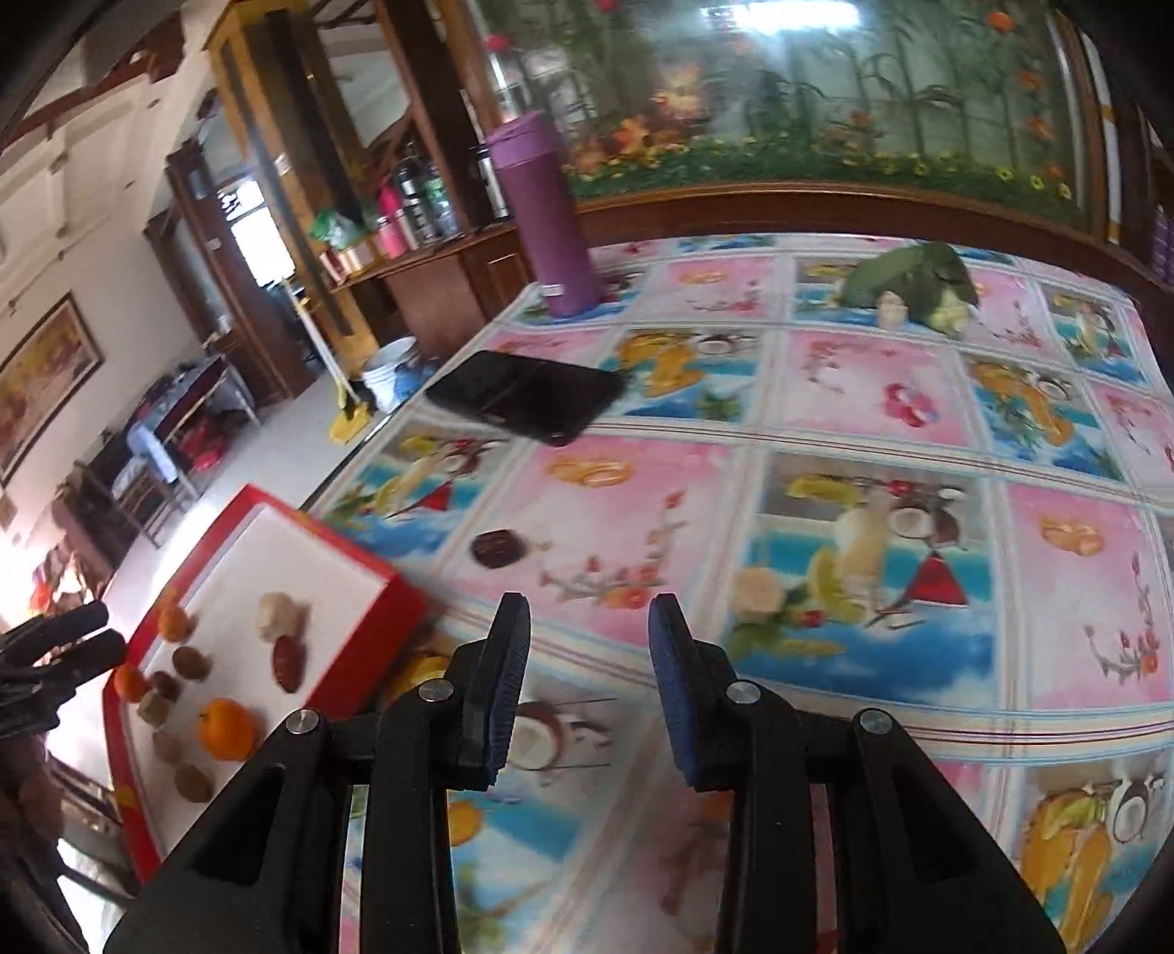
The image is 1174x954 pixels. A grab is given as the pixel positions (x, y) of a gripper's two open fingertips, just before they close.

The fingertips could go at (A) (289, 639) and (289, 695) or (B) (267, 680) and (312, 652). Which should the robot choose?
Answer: B

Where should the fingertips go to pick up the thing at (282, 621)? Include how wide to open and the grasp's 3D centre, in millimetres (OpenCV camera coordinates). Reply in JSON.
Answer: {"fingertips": [[259, 661], [312, 633]], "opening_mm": 46, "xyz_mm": [-166, 88, 199]}

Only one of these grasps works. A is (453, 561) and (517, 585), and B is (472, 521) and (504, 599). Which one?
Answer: B

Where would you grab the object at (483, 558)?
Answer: [[462, 576], [534, 527]]

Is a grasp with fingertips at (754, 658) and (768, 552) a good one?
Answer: Yes

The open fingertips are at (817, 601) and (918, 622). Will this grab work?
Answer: No

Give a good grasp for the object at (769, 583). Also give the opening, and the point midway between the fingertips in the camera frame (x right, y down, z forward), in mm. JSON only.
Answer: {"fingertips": [[709, 599], [807, 602]], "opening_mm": 43, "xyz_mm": [73, 46, 174]}

